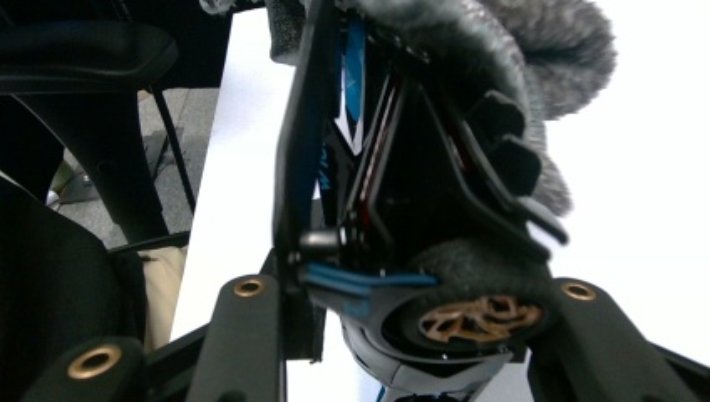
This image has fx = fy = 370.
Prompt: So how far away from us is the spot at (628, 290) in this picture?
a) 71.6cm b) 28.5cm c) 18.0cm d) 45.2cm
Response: c)

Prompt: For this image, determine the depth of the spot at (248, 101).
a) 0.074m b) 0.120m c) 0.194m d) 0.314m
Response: d)

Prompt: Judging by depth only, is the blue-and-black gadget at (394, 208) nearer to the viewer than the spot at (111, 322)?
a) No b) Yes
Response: b)

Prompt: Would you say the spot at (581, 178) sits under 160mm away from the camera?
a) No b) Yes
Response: a)

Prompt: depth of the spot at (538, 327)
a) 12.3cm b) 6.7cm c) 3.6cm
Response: b)

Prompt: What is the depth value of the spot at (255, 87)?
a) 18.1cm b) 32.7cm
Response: b)

